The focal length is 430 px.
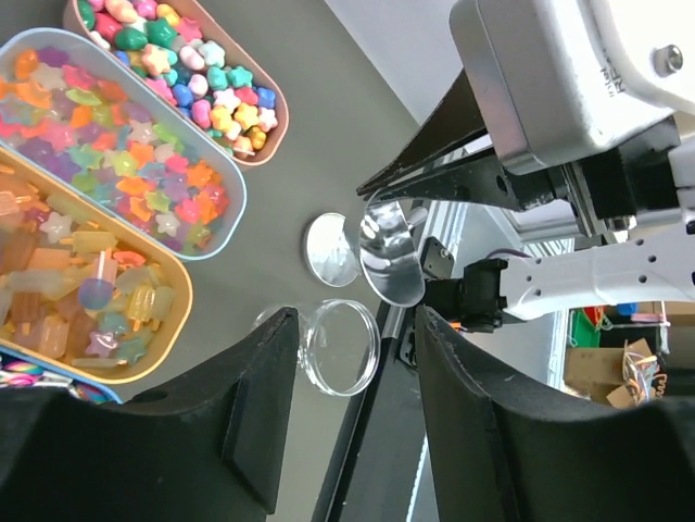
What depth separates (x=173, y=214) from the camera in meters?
0.354

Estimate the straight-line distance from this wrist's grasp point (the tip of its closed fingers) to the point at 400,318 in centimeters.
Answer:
44.2

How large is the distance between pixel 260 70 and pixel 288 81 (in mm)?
83

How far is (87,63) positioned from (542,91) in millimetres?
350

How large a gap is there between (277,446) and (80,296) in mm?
254

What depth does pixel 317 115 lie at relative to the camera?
51.4cm

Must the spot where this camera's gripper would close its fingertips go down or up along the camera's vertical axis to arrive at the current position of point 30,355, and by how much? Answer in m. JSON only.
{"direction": "down", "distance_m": 0.038}

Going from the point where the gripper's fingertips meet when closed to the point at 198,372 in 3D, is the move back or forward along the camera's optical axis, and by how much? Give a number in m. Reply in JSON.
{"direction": "back", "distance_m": 0.061}

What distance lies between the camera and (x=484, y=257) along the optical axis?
0.779m

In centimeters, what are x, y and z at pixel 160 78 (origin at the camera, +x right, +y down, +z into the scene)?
(-16.0, -15.1, 34.8)

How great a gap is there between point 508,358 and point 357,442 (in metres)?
0.416

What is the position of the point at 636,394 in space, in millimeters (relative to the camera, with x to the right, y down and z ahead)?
(1742, 812, 2574)

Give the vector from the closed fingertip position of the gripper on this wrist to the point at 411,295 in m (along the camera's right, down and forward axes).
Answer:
(0.033, 0.001, 0.102)

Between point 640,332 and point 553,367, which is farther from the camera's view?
point 640,332

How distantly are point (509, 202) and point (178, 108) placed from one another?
0.320 meters

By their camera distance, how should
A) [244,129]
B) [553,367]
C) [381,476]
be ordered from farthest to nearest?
[553,367] → [381,476] → [244,129]

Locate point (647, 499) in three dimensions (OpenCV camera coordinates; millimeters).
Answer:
(24, 20, 35)

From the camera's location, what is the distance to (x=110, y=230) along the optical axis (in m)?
0.311

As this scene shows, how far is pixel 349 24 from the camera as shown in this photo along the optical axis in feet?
1.913

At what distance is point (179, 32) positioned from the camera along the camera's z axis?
369mm

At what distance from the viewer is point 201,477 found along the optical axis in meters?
0.061

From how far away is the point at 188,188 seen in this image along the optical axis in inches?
14.42

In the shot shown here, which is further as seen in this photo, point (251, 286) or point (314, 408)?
point (314, 408)

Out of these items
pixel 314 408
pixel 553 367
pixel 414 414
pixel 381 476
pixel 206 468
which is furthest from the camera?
pixel 553 367

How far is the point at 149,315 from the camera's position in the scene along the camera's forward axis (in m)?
0.332

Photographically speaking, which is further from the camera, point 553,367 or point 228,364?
point 553,367
